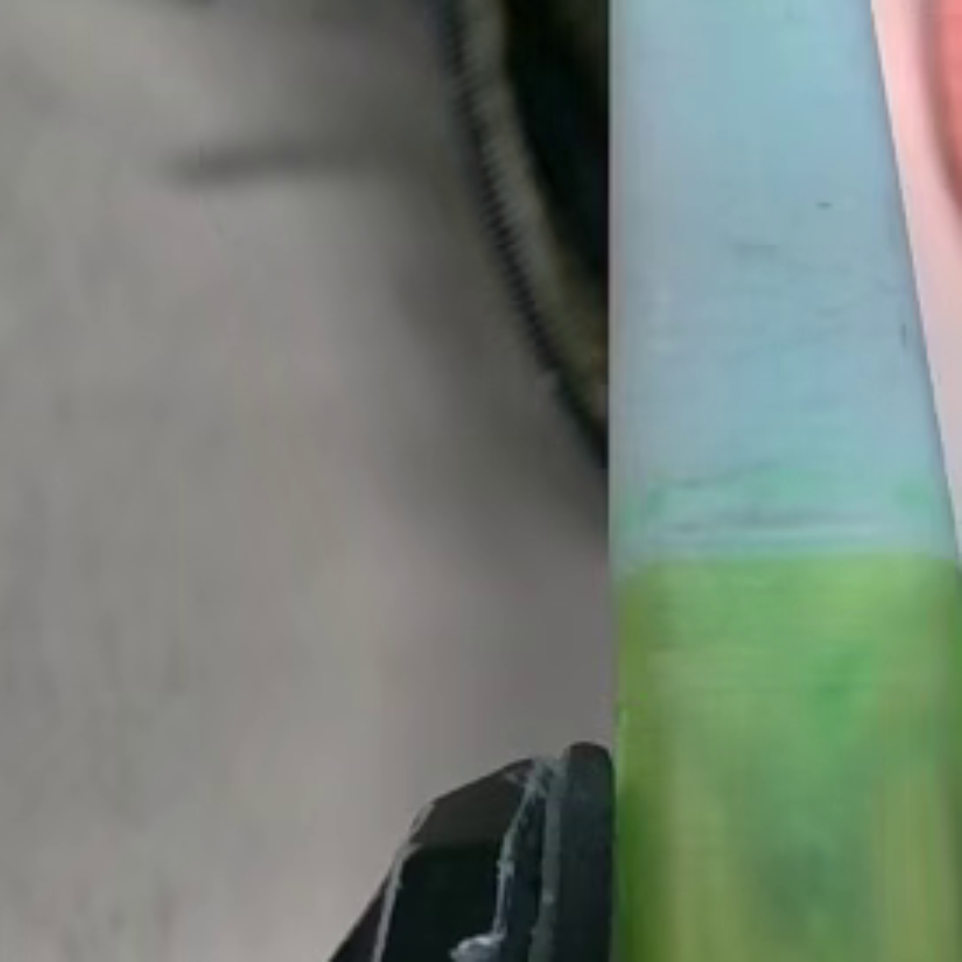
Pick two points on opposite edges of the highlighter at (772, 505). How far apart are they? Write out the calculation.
Real size ≈ 2.5 cm
Edges: (608, 510), (951, 500)
Apparent size = √((951 − 608)² + (510 − 500)²) = 343 px
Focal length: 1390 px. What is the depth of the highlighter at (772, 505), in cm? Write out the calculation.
Depth = focal length × real size / apparent size = 1390 × 2.5 / 343 = 10.1 cm
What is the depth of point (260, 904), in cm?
19.9
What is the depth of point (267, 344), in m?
0.23
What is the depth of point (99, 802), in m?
0.19
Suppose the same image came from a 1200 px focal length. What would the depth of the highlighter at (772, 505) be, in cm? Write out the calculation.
Depth = focal length × real size / apparent size = 1200 × 2.5 / 343 = 8.7 cm
